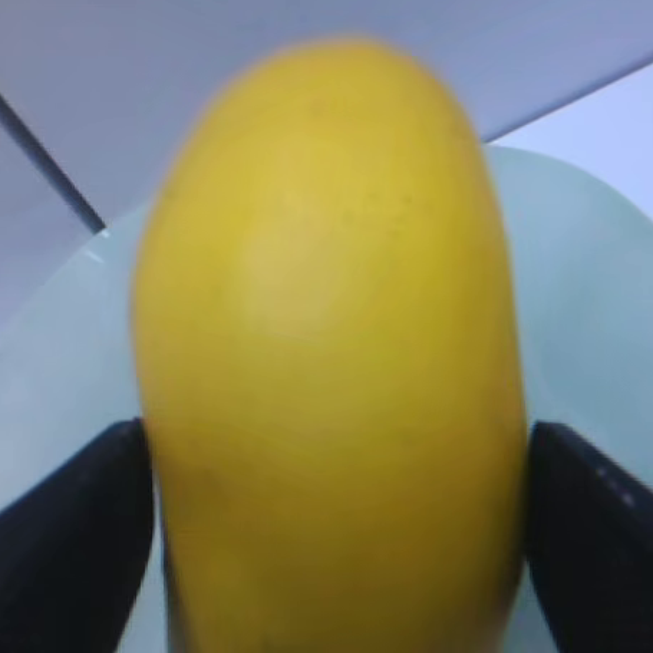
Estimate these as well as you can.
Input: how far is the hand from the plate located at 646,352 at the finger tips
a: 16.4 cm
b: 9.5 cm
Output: b
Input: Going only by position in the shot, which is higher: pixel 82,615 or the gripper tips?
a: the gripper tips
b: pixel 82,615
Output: a
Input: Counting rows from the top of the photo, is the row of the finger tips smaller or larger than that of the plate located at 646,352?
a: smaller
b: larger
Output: b
